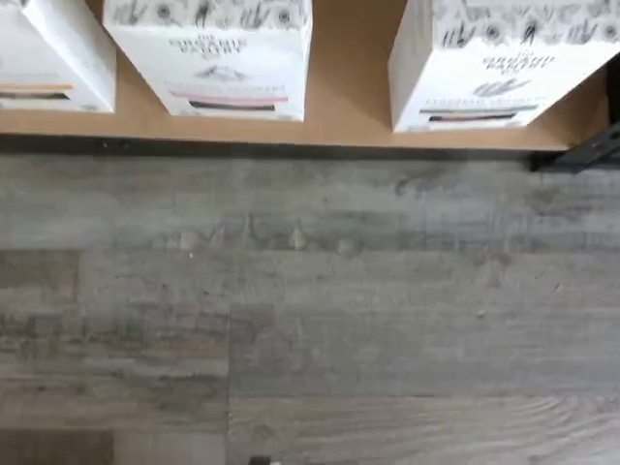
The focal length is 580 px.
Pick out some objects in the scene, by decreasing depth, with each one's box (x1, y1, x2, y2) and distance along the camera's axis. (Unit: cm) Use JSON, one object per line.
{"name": "brown shelf", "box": [0, 0, 608, 150], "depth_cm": 53.3}
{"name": "white cardboard box", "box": [0, 0, 116, 112], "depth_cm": 41.0}
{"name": "white cardboard box", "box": [104, 0, 312, 120], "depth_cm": 38.8}
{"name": "white cardboard box", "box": [388, 0, 620, 132], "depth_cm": 37.3}

